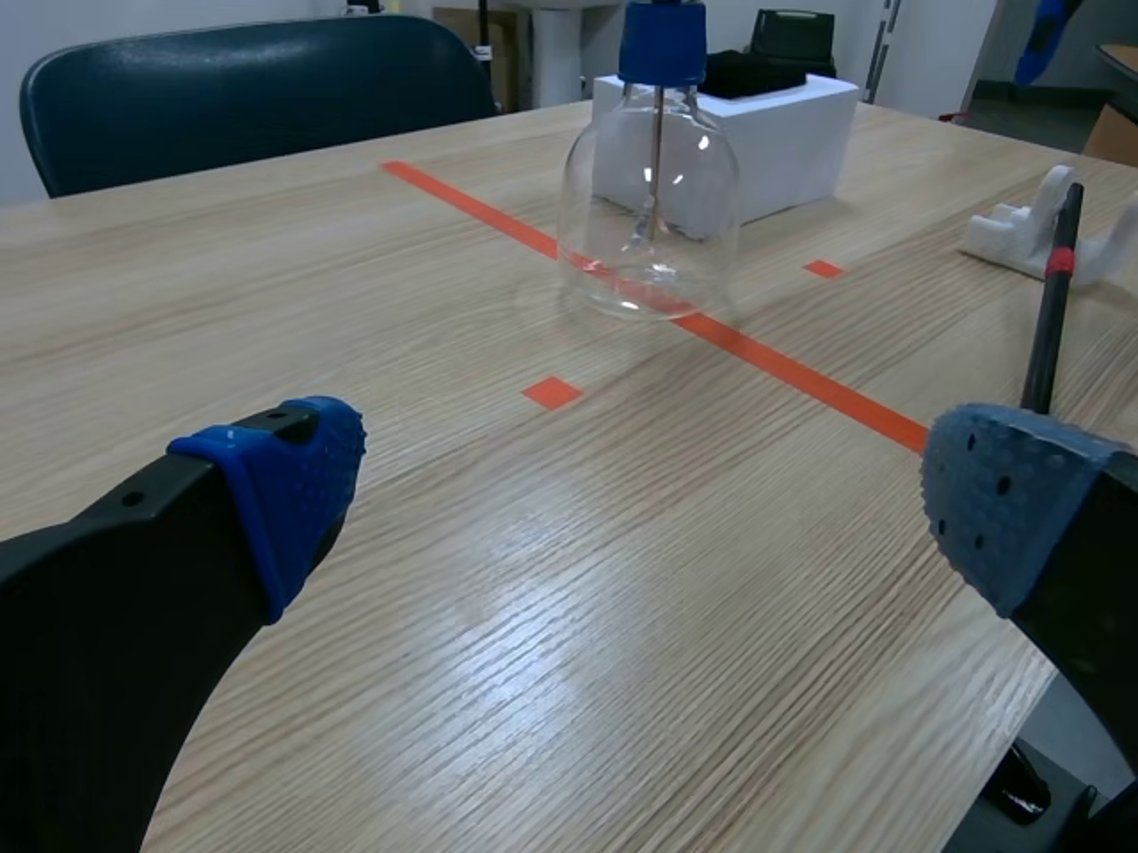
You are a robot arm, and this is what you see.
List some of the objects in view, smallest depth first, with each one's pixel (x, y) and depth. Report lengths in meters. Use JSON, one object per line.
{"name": "black stick", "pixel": [1044, 354], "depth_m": 0.328}
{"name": "clear glass flask", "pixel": [648, 214], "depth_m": 0.333}
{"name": "white plastic holder", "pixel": [1014, 237], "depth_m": 0.434}
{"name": "black cloth", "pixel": [729, 75], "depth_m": 0.458}
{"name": "white box", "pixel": [790, 146], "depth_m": 0.469}
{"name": "dark green chair", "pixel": [152, 107], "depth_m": 0.547}

